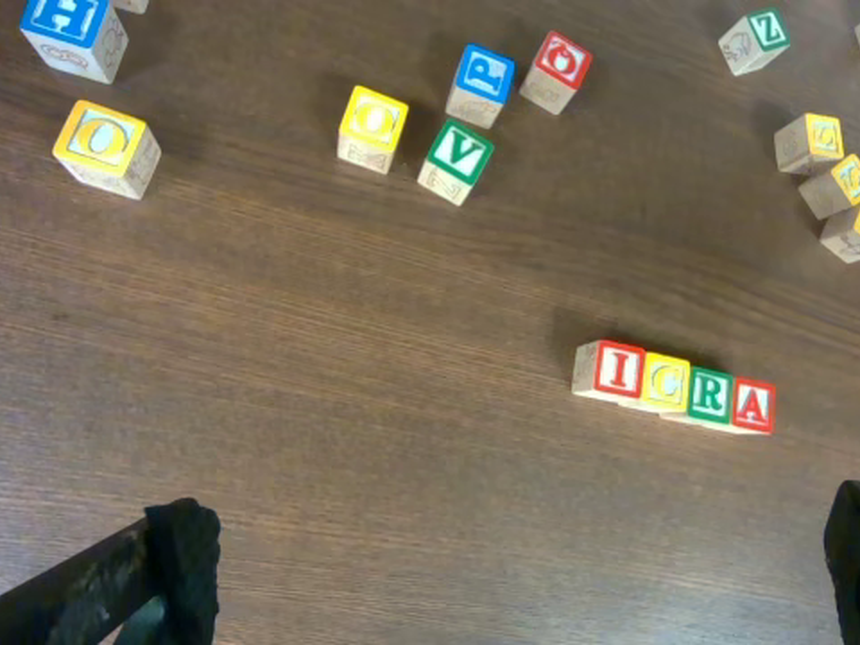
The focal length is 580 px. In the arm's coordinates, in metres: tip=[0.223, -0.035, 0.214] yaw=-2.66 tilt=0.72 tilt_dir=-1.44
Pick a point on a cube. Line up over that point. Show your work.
Cube: at (70, 27)
Where the gripper would land: (375, 471)
Offset right in the picture: about -0.156 m
Offset up in the picture: about 0.204 m
Picture right, in the arm's axes = (cos(yaw), sin(yaw)) = (cos(-2.66), sin(-2.66)) = (-0.886, -0.463)
Picture up, in the arm's axes = (-sin(yaw), cos(yaw)) = (0.463, -0.886)
Move = offset right * picture right + offset up * picture up = -0.156 * (-0.886, -0.463) + 0.204 * (0.463, -0.886) = (0.233, -0.109) m
New position = tip + move = (0.223, -0.035) + (0.233, -0.109) = (0.456, -0.144) m
Distance to move = sqrt(0.233^2 + (-0.109)^2) = 0.257 m
Lined up before moving (within 0.02 m)? 0.257 >= 0.02, so no
